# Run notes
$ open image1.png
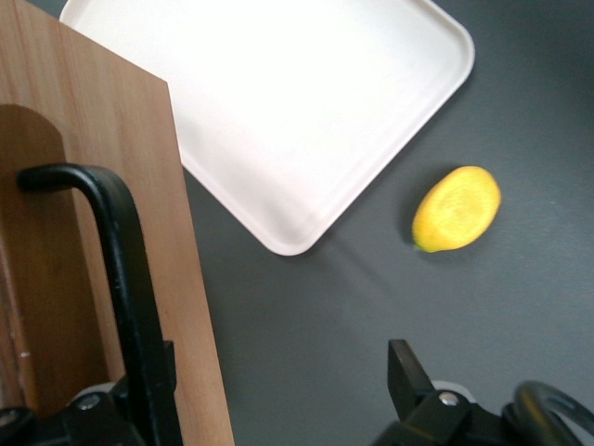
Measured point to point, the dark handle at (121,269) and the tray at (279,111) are 28.8 cm apart.
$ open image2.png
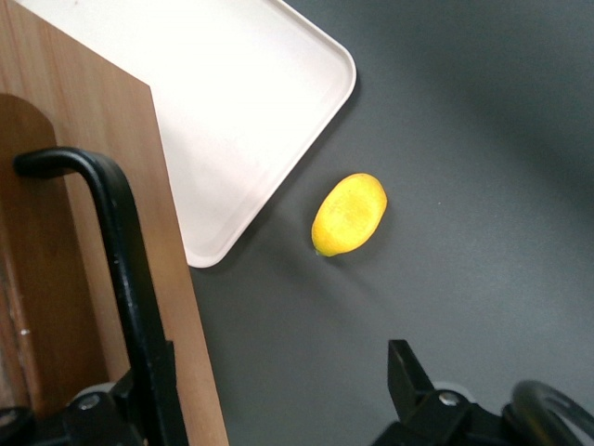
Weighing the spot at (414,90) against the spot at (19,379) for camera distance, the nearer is the spot at (19,379).
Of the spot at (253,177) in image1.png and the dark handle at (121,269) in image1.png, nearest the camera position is the dark handle at (121,269) in image1.png.
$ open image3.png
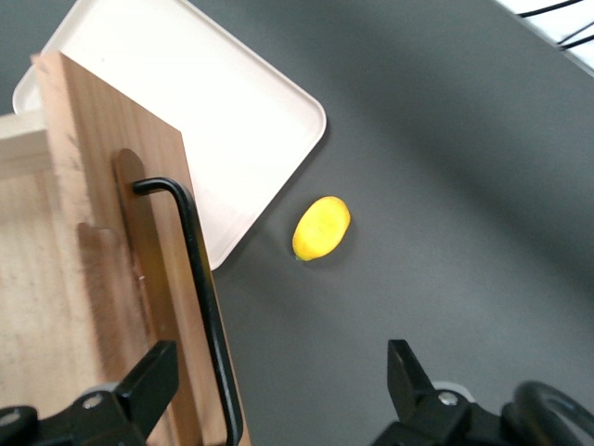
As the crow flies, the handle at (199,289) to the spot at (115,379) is 5.9 cm.
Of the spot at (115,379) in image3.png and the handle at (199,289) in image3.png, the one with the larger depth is the handle at (199,289) in image3.png.
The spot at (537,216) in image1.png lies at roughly 32.4 cm from the camera.
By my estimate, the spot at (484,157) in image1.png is 32.9 cm from the camera.
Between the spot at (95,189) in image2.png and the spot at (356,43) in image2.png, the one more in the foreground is the spot at (95,189) in image2.png.
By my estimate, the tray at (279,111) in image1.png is 36.3 cm from the camera.
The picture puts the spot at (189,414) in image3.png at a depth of 19.2 cm.
